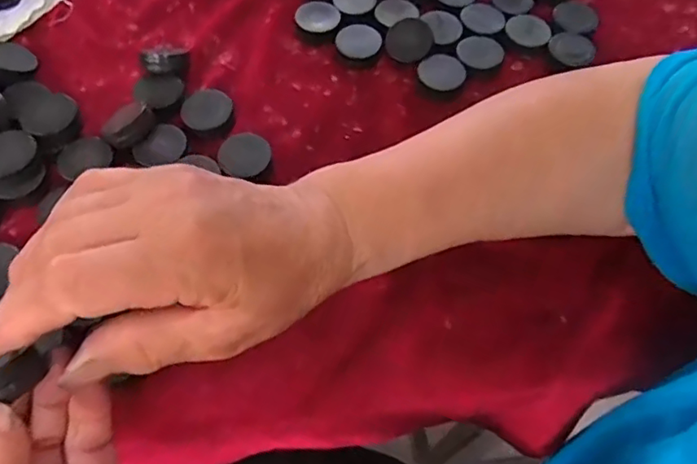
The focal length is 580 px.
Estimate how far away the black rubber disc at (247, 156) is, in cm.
36.6
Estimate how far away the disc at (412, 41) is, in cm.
40.8
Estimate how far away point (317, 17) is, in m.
0.42
